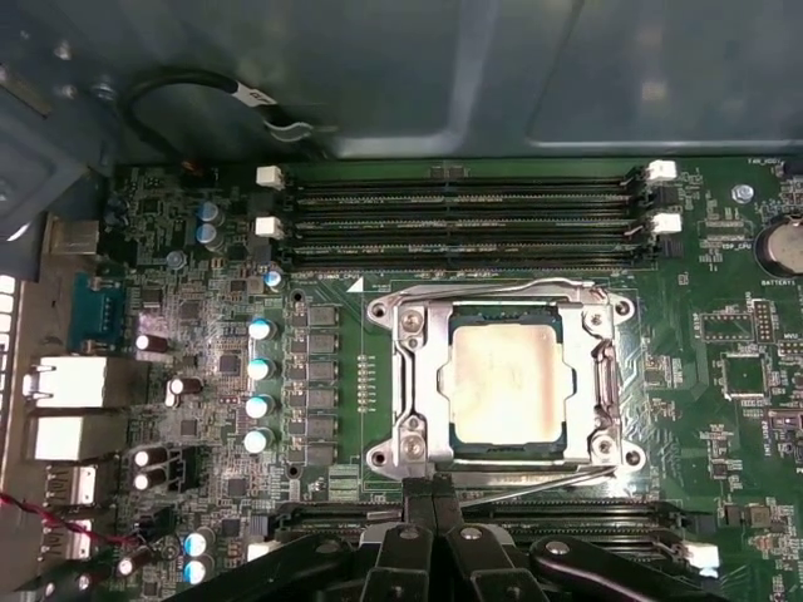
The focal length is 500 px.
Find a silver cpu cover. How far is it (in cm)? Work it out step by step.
Position in the image: (525, 383)
Edges: (393, 388), (616, 377)
Size in the image = √((616 − 393)² + (388 − 377)²) = 223 px
Physical size ≈ 8.3 cm
Depth = focal length × physical size ÷ size in the image = 500 × 8.3 ÷ 223 = 18.6 cm
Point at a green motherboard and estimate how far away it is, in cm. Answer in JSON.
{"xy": [709, 351], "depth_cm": 18.9}
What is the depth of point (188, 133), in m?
0.178
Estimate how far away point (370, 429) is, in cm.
18.7
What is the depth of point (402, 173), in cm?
20.2
